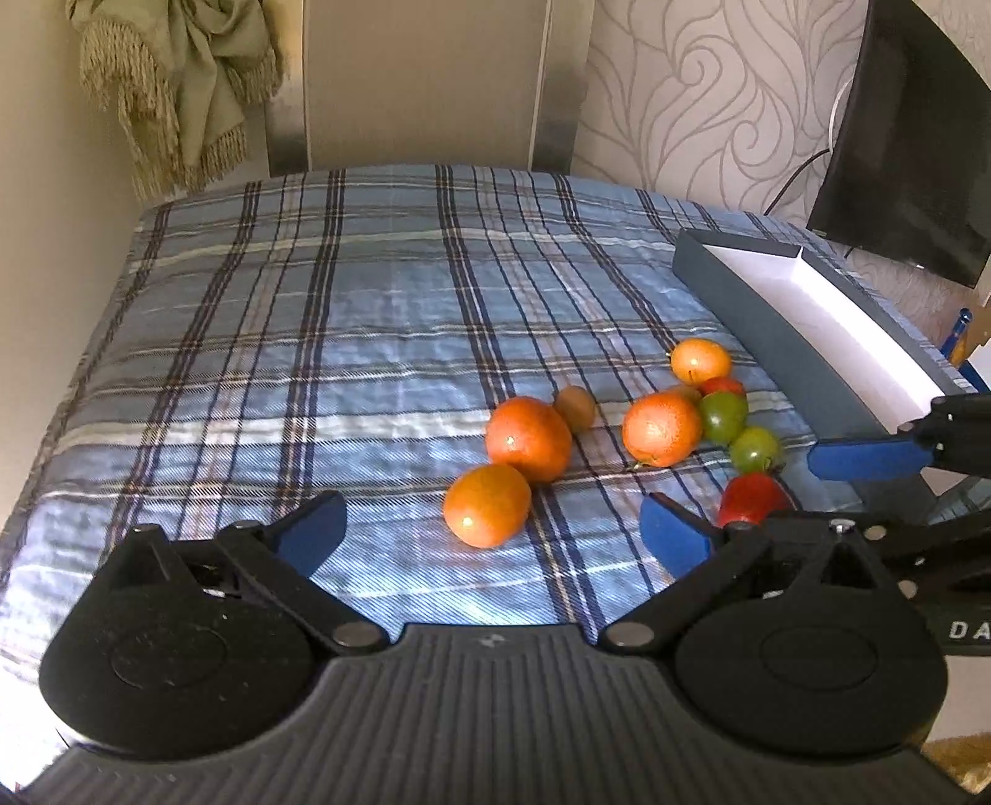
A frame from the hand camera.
**Starting above the orange at [487, 507], does the gripper need to move left in the image to reach the red fruit at [751, 496]?**
no

**Seen from the camera, does reaching the orange at [487, 507] from its left put the hand between the red fruit at [751, 496] and the orange at [487, 507]?**
no

**Drag the fringed green cloth at [184, 65] horizontally toward the nearest side edge of the frame. Which of its sides is at the back, left or right?**
right

